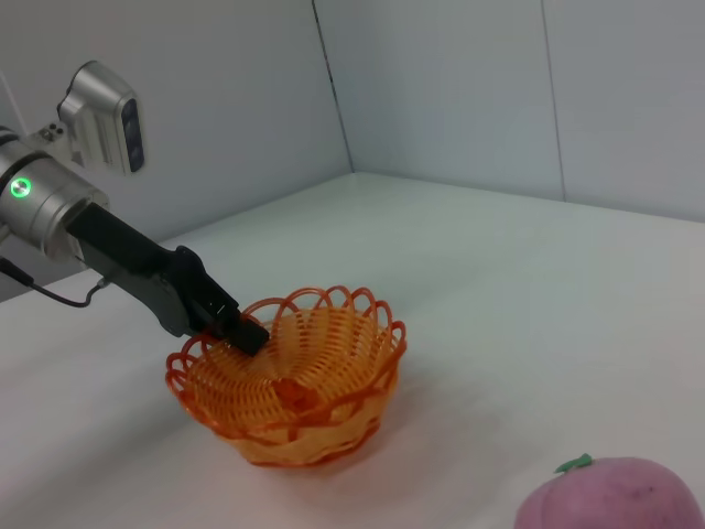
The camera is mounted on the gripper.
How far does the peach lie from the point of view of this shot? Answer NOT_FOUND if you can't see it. ~21.8 centimetres.
